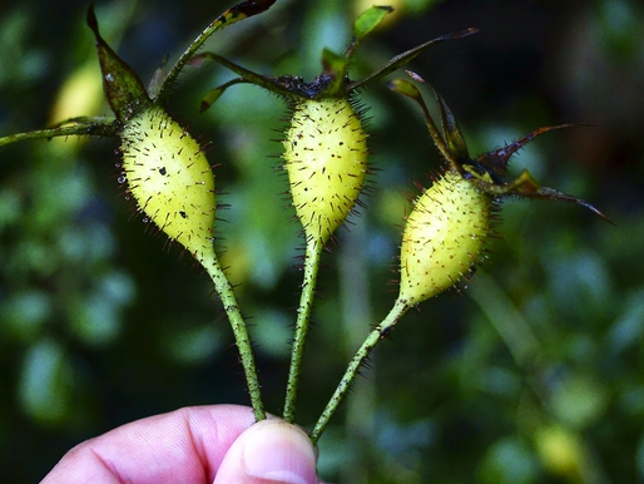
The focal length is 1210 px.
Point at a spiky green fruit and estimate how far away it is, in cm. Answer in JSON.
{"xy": [171, 181], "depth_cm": 20.9}
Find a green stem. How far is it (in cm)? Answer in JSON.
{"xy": [302, 325], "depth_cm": 20.0}
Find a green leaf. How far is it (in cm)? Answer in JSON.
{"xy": [31, 134], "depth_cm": 19.8}
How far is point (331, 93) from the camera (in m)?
0.21
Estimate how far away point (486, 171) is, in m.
0.21
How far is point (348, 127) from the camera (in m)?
0.21
